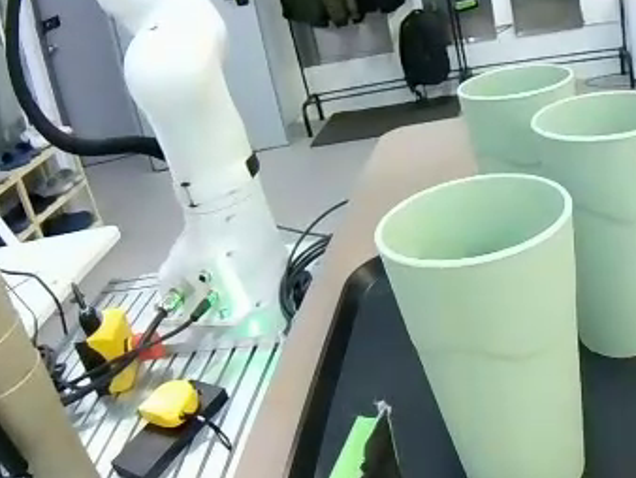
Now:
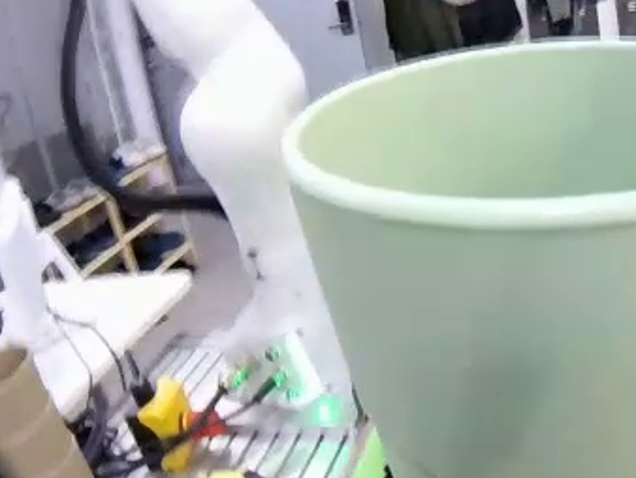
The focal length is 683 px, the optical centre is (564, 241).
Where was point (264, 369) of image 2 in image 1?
[198, 292]
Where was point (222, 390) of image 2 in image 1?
[162, 312]
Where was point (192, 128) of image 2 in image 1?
[135, 72]
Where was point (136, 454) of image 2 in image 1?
[86, 381]
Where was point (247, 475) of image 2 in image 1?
[191, 382]
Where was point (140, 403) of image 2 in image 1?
[87, 332]
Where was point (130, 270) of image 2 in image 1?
hidden
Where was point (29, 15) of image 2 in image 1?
out of view
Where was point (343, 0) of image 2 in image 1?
out of view
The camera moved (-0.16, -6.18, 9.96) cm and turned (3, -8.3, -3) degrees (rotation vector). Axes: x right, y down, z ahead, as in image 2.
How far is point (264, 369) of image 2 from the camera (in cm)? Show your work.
Same point in image 1: (198, 292)
Lens distortion: too large to triangulate
Depth by eye ≈ 72.4 cm
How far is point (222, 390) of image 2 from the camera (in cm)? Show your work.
Same point in image 1: (162, 312)
Lens distortion: too large to triangulate
Depth by eye ≈ 68.7 cm
